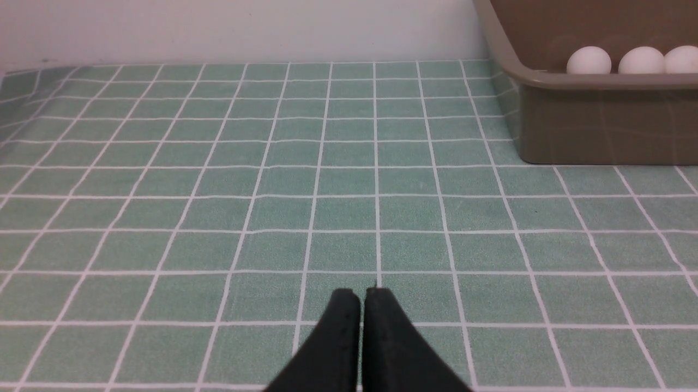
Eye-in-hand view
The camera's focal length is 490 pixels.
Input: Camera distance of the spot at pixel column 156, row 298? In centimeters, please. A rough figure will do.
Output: Maybe 31 centimeters.
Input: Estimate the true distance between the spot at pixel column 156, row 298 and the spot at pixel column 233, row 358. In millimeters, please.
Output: Just about 70 millimeters.
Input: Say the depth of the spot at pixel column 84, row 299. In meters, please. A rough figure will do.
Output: It's roughly 0.31 meters from the lens.
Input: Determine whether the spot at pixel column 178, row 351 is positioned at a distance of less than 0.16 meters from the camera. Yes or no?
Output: No
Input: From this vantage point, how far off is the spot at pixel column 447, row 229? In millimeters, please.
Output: 353 millimeters.
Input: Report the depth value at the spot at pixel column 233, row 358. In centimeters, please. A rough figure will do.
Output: The spot at pixel column 233, row 358 sits about 28 centimeters away.
